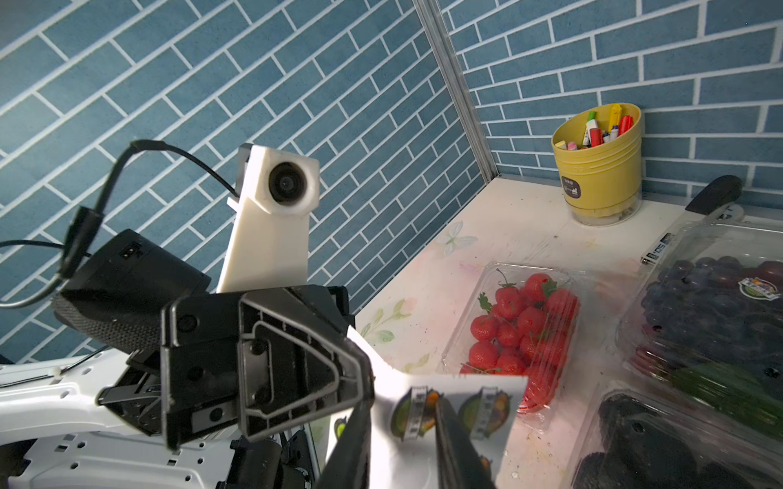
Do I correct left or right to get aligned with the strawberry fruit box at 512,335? right
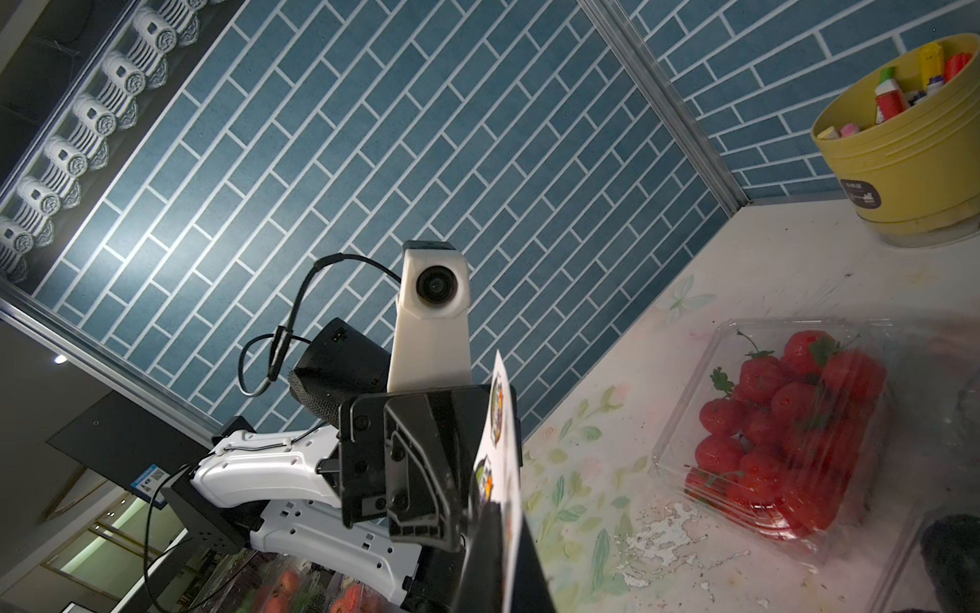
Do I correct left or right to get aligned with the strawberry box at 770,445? right
